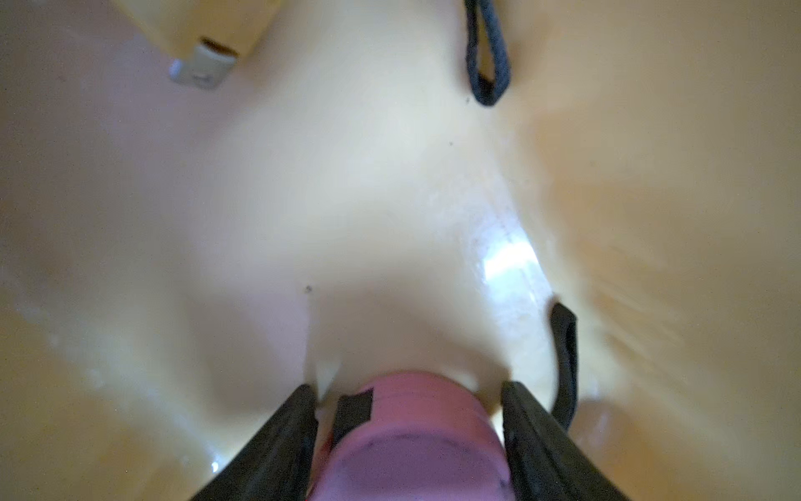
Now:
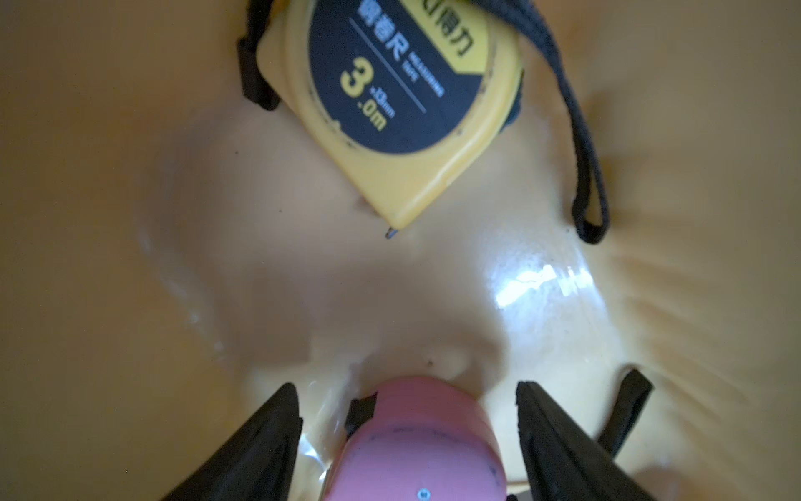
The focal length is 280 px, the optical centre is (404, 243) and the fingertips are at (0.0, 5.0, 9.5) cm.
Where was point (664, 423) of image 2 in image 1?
[595, 350]
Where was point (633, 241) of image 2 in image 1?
[541, 96]
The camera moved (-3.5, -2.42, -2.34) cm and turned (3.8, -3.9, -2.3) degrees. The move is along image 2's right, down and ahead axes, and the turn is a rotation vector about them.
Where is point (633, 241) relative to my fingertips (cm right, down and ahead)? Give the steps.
Match in image 1: (541, 96)
Lens distortion: small
Without the rotation = (541, 96) rotated by (-3.8, 3.9, 2.3) degrees = (566, 120)
Parallax in y = 120 − 241 = -121 px
Pixels from centre = 120 − 243 = -123 px
Depth = (focal length × move down − pixels from centre × move ahead) ÷ parallax = (280 × (-2.42) − (-123) × (-2.34)) ÷ (-121) = (-677.6 − 287.82) ÷ (-121) = -965.42 ÷ (-121) = 8.0 cm
Right of the camera = (x − centre x) × depth ÷ focal length = (633 − 404) × 8.0 ÷ 280 = 6.5 cm
Down from the camera = (y − centre y) × depth ÷ focal length = (241 − 243) × 8.0 ÷ 280 = -0.1 cm
From the fingertips = (right, down, depth) − fingertips = (6.5, -0.1, 8.0) − (0.0, 5.0, 9.5) = (6.5, -5.1, -1.5) cm
Between the fingers? no
